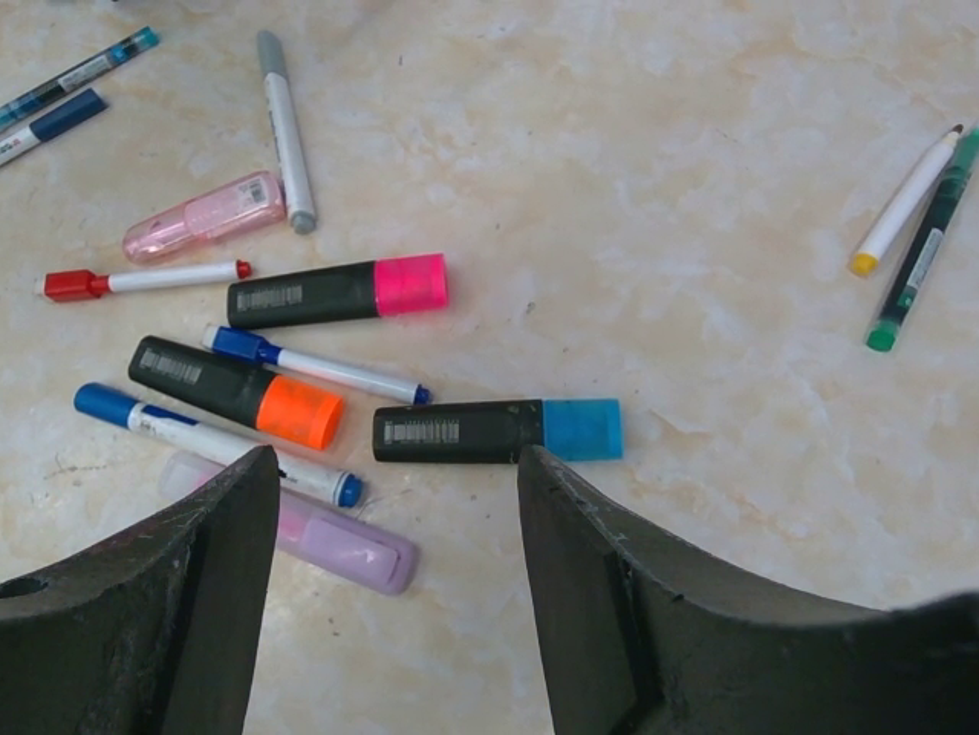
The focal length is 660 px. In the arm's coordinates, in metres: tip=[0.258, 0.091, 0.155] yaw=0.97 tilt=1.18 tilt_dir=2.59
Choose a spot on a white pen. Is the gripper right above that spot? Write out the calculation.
White pen: pixel (84, 106)
Where the gripper would land: (442, 521)
Offset right in the image ≈ -0.196 m
Offset up in the image ≈ 0.224 m
Image right, in the arm's axes = (cos(yaw), sin(yaw)) = (cos(0.97), sin(0.97)) = (0.565, 0.825)
Image up, in the arm's axes = (-sin(yaw), cos(yaw)) = (-0.825, 0.565)
Move = offset right × image right + offset up × image up = -0.196 × (0.565, 0.825) + 0.224 × (-0.825, 0.565) = (-0.296, -0.035) m
Target = tip + move = (0.258, 0.091) + (-0.296, -0.035) = (-0.038, 0.056) m
Distance to move = √((-0.296)² + (-0.035)²) = 0.298 m
Lined up (within 0.02 m)? 0.298 ≥ 0.02, so no
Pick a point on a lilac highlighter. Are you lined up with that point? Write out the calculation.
Lilac highlighter: pixel (360, 552)
Where the gripper would land: (442, 521)
Offset right in the image ≈ -0.033 m
Offset up in the image ≈ -0.013 m
Image right, in the arm's axes = (cos(yaw), sin(yaw)) = (cos(0.97), sin(0.97)) = (0.565, 0.825)
Image up, in the arm's axes = (-sin(yaw), cos(yaw)) = (-0.825, 0.565)
Move = offset right × image right + offset up × image up = -0.033 × (0.565, 0.825) + (-0.013) × (-0.825, 0.565) = (-0.008, -0.035) m
Target = tip + move = (0.258, 0.091) + (-0.008, -0.035) = (0.250, 0.056) m
Distance to move = √((-0.008)² + (-0.035)²) = 0.036 m
Lined up (within 0.02 m)? 0.036 ≥ 0.02, so no
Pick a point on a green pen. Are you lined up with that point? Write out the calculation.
Green pen: pixel (913, 268)
Where the gripper would land: (442, 521)
Offset right in the image ≈ 0.205 m
Offset up in the image ≈ 0.103 m
Image right, in the arm's axes = (cos(yaw), sin(yaw)) = (cos(0.97), sin(0.97)) = (0.565, 0.825)
Image up, in the arm's axes = (-sin(yaw), cos(yaw)) = (-0.825, 0.565)
Move = offset right × image right + offset up × image up = 0.205 × (0.565, 0.825) + 0.103 × (-0.825, 0.565) = (0.031, 0.227) m
Target = tip + move = (0.258, 0.091) + (0.031, 0.227) = (0.289, 0.318) m
Distance to move = √(0.031² + 0.227²) = 0.229 m
Lined up (within 0.02 m)? 0.229 ≥ 0.02, so no
